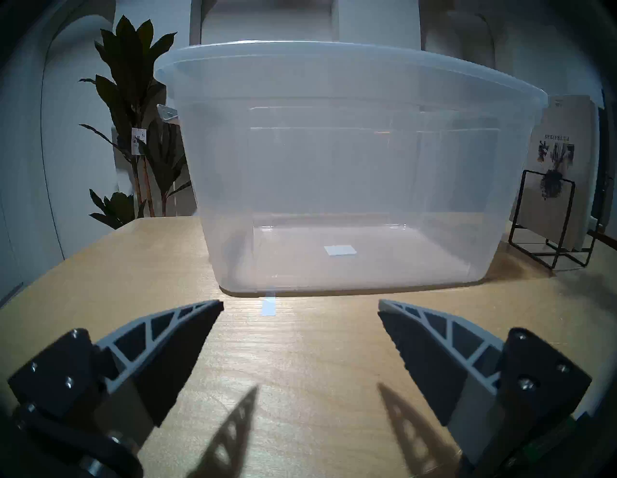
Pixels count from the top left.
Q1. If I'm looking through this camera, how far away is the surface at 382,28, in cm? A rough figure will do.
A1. Approx. 111 cm

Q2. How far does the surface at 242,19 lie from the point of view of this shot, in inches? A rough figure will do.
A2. Approx. 46 in

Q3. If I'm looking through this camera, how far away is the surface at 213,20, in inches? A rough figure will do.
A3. Approx. 45 in

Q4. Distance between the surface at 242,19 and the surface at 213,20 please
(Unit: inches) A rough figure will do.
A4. Approx. 7 in

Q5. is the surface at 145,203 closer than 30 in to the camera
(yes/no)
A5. No

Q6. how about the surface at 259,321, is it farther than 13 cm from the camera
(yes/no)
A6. Yes

